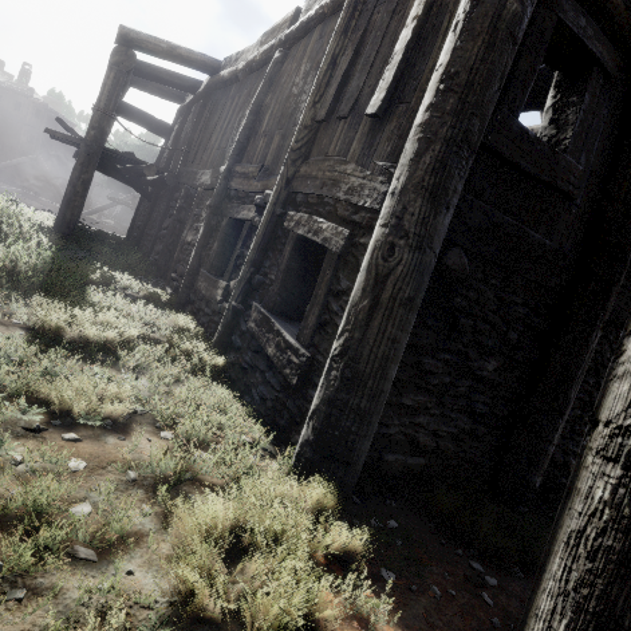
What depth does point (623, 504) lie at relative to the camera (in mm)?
1547

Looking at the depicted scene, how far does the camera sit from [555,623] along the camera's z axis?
1.63 m

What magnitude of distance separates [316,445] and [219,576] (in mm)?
1422

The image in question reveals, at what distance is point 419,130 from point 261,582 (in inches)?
124

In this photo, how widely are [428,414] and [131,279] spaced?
6.59 meters

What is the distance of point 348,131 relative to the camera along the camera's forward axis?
448 centimetres

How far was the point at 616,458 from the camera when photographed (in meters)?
1.61

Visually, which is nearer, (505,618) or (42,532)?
(42,532)

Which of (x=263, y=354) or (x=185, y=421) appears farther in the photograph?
(x=263, y=354)

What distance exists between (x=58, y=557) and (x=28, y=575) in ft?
0.45

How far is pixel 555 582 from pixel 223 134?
30.4ft

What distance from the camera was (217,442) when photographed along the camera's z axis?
347 centimetres

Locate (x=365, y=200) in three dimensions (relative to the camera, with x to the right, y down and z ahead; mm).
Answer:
(427, -986, 3732)

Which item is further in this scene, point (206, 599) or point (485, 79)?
point (485, 79)

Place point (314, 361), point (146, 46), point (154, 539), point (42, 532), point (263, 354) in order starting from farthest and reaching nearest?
point (146, 46) > point (263, 354) > point (314, 361) > point (154, 539) > point (42, 532)

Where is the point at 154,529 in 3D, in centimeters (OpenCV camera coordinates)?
(-86, 115, 227)

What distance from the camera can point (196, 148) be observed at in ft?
35.1

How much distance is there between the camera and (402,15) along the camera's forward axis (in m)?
4.33

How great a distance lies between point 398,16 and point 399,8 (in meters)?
0.11

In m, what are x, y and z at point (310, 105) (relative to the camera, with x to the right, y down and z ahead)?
(-0.06, -2.52, 5.28)

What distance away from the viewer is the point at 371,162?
390 centimetres

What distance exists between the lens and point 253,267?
17.4ft

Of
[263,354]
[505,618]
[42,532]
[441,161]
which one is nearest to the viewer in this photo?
[42,532]
